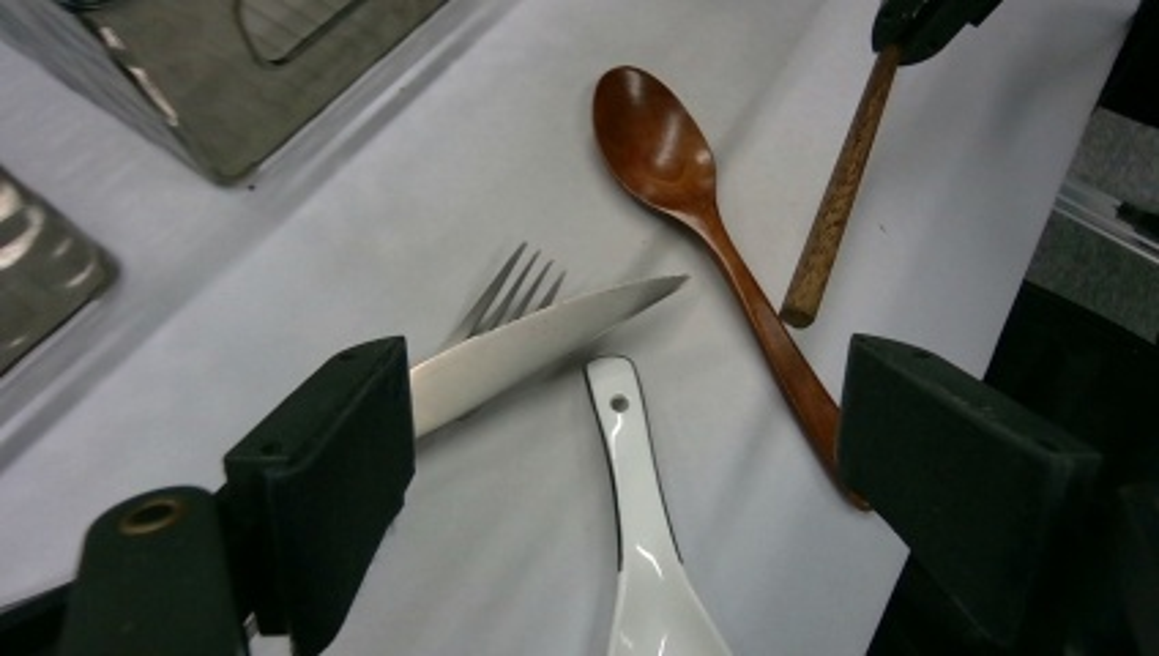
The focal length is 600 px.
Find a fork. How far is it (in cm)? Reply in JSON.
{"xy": [512, 288], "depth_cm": 20.7}
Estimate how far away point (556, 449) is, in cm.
19.3
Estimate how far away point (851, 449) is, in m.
0.095
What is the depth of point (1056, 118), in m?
0.268
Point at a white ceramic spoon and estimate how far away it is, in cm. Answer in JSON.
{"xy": [635, 520], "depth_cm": 17.4}
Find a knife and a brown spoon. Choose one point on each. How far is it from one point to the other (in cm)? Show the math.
Knife: at (548, 337), depth ~ 18.8 cm
Brown spoon: at (657, 151), depth ~ 22.3 cm
Difference in the image plane ~ 8.0 cm
Depth difference = 22.3 - 18.8 = 3.5 cm
Distance = sqrt(difference in the image plane**2 + depth difference**2) = sqrt(8.0**2 + 3.5**2) = 8.7 cm
